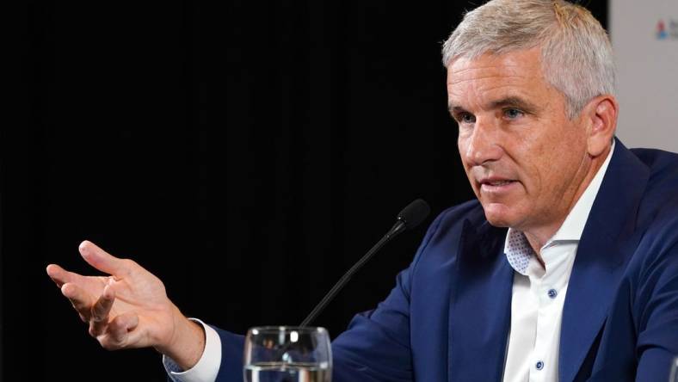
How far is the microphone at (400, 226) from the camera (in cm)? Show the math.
Edge pixels: (300, 323), (429, 204)
Physical size across the view ≈ 19.2 cm
Apparent size = sqrt((429 - 300)^2 + (323 - 204)^2) = 176 px
Focal length ≈ 4370 px
Depth = focal length * physical size / apparent size = 4370 * 19.2 / 176 = 476.7 cm
